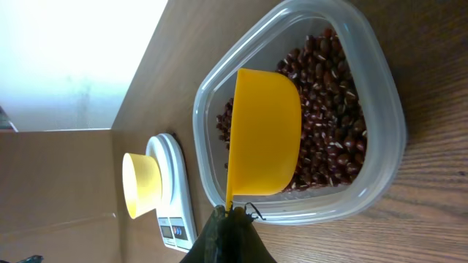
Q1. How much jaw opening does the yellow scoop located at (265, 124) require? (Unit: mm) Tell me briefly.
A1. Roughly 29 millimetres.

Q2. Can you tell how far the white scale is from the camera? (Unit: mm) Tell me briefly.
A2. Its depth is about 419 millimetres.

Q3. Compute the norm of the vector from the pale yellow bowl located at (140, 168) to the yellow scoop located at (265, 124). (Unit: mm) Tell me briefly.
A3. My estimate is 357 millimetres.

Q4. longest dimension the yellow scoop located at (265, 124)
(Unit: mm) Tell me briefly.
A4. Somewhere around 55 millimetres.

